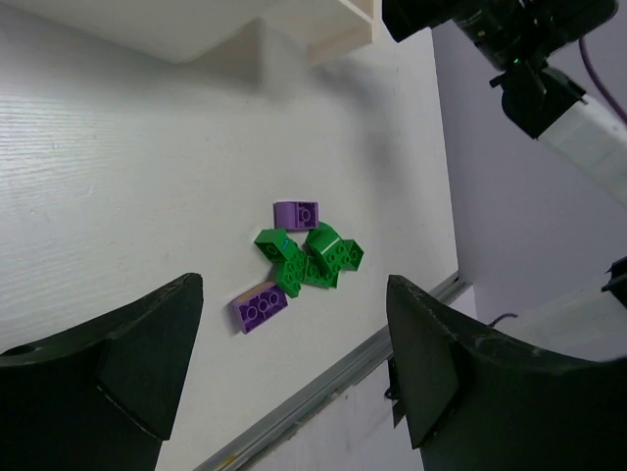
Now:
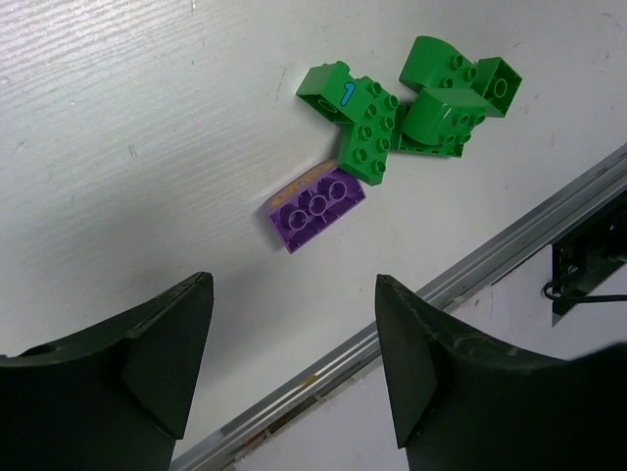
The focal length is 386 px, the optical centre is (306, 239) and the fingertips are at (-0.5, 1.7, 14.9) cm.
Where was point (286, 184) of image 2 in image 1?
[243, 292]
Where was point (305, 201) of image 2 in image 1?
[256, 302]
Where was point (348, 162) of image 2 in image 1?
[283, 281]
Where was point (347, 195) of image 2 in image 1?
[277, 303]
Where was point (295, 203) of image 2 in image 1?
[250, 302]
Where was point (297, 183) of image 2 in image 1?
[251, 291]
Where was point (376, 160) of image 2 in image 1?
[296, 283]
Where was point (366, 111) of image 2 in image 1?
[292, 255]
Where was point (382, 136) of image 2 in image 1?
[298, 271]
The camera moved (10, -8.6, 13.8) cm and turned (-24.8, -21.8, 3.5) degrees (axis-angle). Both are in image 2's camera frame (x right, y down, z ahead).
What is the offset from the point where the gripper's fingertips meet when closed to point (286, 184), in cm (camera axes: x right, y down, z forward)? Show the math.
Match in image 1: (243, 292)
Lens distortion: small
With the camera's turn undone = (243, 292) rotated by (24.8, 21.8, -3.5) degrees = (393, 118)
Parallax in x = 393 − 286 = 107 px
Pixels from centre = 393 − 306 = 87 px
Depth = (focal length × move right − pixels from centre × move ahead) ÷ parallax = (386 × 10 − 87 × 13.8) ÷ 107 = (3860 − 1200.6) ÷ 107 = 2659.4 ÷ 107 = 24.9 cm
Right of the camera = (x − centre x) × depth ÷ focal length = (286 − 306) × 24.9 ÷ 386 = -1.3 cm
Down from the camera = (y − centre y) × depth ÷ focal length = (184 − 239) × 24.9 ÷ 386 = -3.5 cm
From the fingertips = (right, down, depth) − fingertips = (-1.3, -3.5, 24.9) − (-0.5, 1.7, 14.9) = (-0.8, -5.2, 10.0) cm
Would closing now pinch that exact spot? no
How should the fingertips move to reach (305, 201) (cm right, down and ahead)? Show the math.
Match in image 1: (256, 302)
Lens distortion: small
With the camera's turn undone = (256, 302) rotated by (24.8, 21.8, -3.5) degrees = (407, 127)
Parallax in x = 407 − 305 = 102 px
Pixels from centre = 407 − 306 = 101 px
Depth = (focal length × move right − pixels from centre × move ahead) ÷ parallax = (386 × 10 − 101 × 13.8) ÷ 102 = (3860 − 1393.8) ÷ 102 = 2466.2 ÷ 102 = 24.2 cm
Right of the camera = (x − centre x) × depth ÷ focal length = (305 − 306) × 24.2 ÷ 386 = -0.1 cm
Down from the camera = (y − centre y) × depth ÷ focal length = (201 − 239) × 24.2 ÷ 386 = -2.4 cm
From the fingertips = (right, down, depth) − fingertips = (-0.1, -2.4, 24.2) − (-0.5, 1.7, 14.9) = (0.4, -4.1, 9.3) cm
Would closing now pinch that exact spot? no
